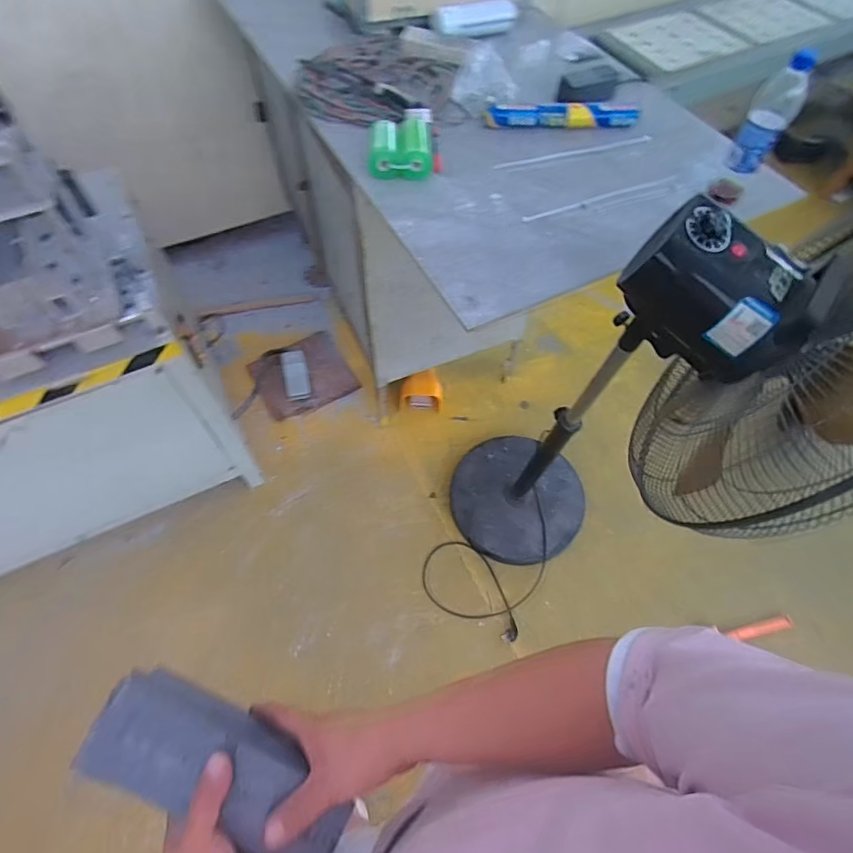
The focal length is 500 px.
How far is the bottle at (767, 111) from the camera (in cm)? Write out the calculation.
Endpoints: (814, 51), (729, 169)
Actual size ~ 23.3 cm
Size in pixels = sqrt((814 - 729)**2 + (169 - 51)**2) = 145 px
Depth = focal length * actual size / size in pixels = 500 * 23.3 / 145 = 80.3 cm
